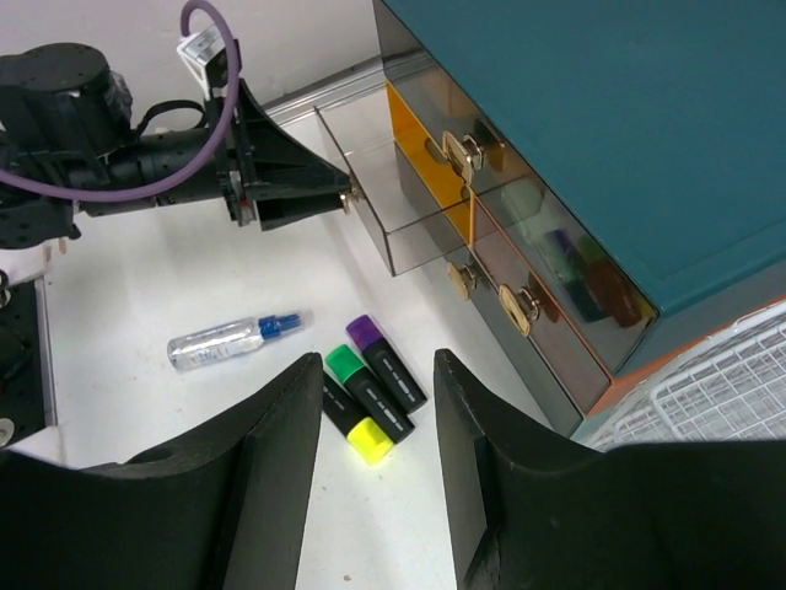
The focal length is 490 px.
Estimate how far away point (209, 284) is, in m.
0.530
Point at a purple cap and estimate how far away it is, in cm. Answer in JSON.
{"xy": [361, 328], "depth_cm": 46.3}
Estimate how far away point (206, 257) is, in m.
0.551
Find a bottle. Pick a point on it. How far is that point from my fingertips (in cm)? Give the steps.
Where the fingertips would meet: at (378, 361), depth: about 14.9 cm
Bottle: at (236, 338), depth: about 46.8 cm
Forward = object depth - fingertip depth = 46.8 - 14.9 = 31.9 cm
Right of the fingertips: about -14.8 cm
Down from the fingertips: about 1.9 cm
Distance = sqrt(forward^2 + right^2 + down^2) = sqrt(31.9^2 + (-14.8)^2 + 1.9^2) = 35.2 cm
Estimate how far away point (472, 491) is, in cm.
7.2
